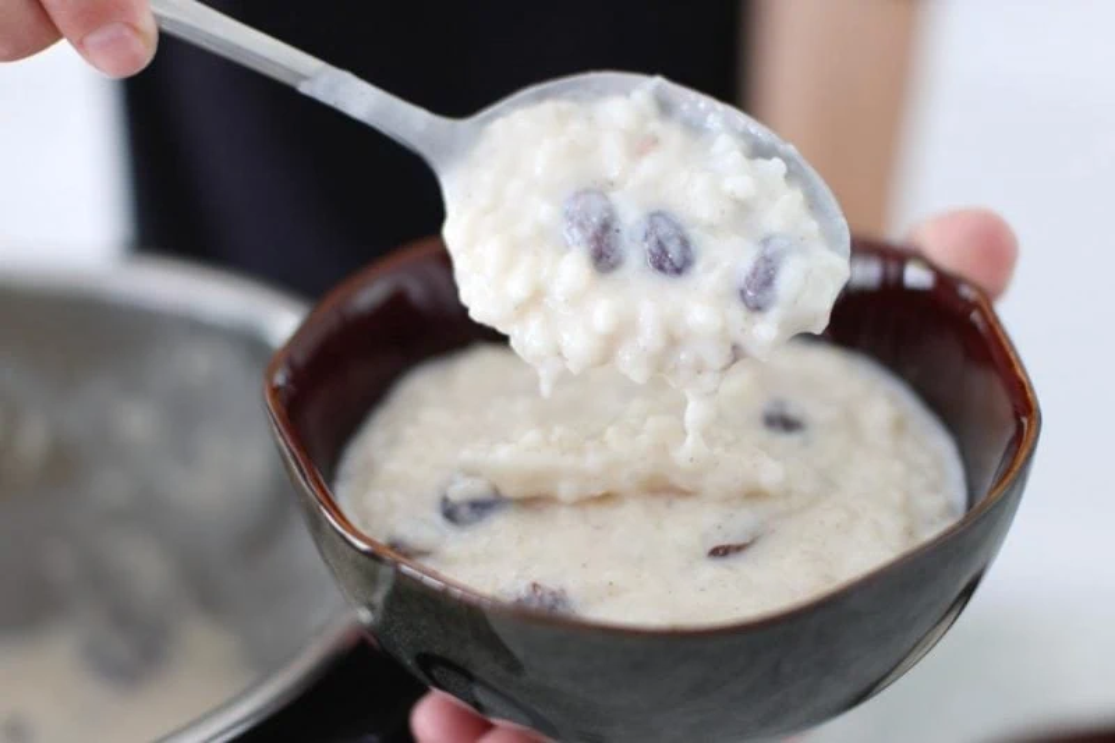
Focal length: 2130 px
Operator: What would you say the width of the raisin at (x=594, y=229) is, in cm? No need to be exact.
Robot: Something like 1 centimeter.
